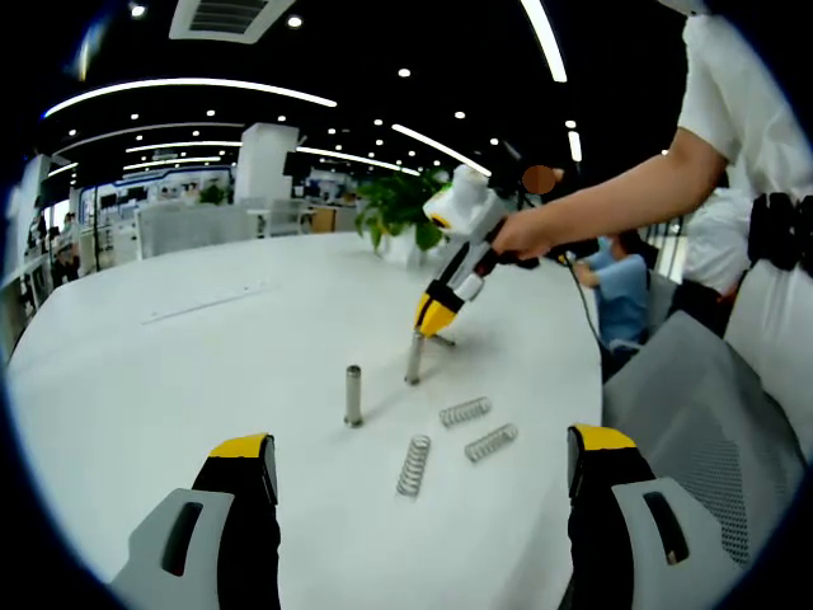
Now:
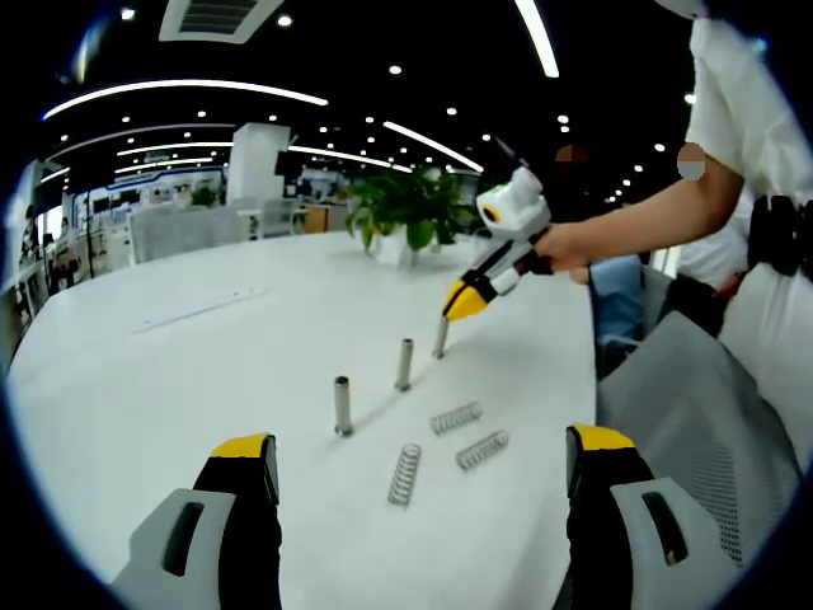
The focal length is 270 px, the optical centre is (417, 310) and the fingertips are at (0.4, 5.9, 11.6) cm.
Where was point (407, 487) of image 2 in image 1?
[416, 478]
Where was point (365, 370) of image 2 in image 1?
[373, 363]
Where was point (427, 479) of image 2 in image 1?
[436, 471]
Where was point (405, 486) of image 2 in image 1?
[414, 476]
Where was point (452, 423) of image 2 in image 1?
[462, 416]
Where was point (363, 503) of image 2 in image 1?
[371, 495]
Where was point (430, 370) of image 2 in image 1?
[440, 364]
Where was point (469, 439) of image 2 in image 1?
[478, 432]
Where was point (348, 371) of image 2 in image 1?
[359, 361]
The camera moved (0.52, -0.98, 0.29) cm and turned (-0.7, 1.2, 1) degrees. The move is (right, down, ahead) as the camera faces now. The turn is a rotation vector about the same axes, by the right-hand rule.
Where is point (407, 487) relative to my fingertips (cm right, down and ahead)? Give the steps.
Same point in image 1: (416, 478)
Lens distortion: too large to triangulate
Depth by eye ≈ 17.0 cm
Right of the camera ≈ -0.8 cm
Down from the camera ≈ 13.2 cm
Offset = (right, down, depth) − fingertips = (-0.8, 13.2, 17.0) − (0.4, 5.9, 11.6) = (-1.2, 7.3, 5.4) cm
Between the fingers? no
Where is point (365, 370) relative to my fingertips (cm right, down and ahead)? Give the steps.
Same point in image 1: (373, 363)
Lens distortion: small
Corrected for the turn = (373, 363) rotated by (0.7, -1.2, -1) degrees = (368, 361)
Disparity in y = 361 − 370 = -9 px, too small to triangulate
Depth by eye ≈ 30.3 cm
Right of the camera ≈ -6.1 cm
Down from the camera ≈ 6.9 cm
Offset = (right, down, depth) − fingertips = (-6.1, 6.9, 30.3) − (0.4, 5.9, 11.6) = (-6.5, 1.0, 18.7) cm
Between the fingers? no
